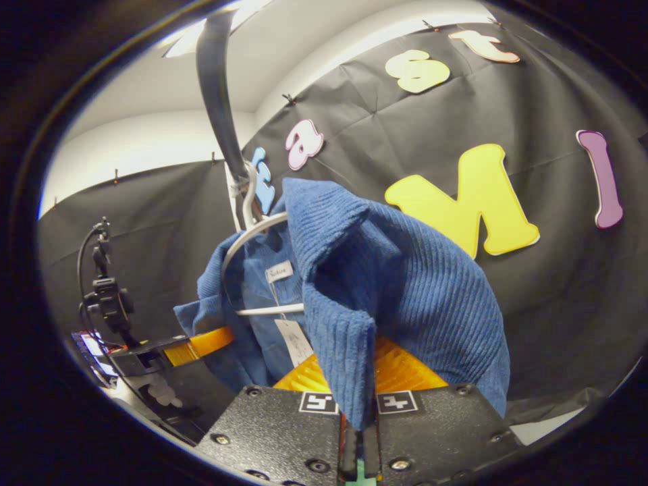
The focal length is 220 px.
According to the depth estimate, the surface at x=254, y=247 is 9.7 inches from the camera.
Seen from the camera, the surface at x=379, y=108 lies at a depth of 22.6 inches.
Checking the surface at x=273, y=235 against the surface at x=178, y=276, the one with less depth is the surface at x=273, y=235.
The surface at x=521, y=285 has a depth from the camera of 13.8 inches.
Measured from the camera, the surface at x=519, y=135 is 12.0 inches away.
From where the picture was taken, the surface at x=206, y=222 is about 41.5 inches away.
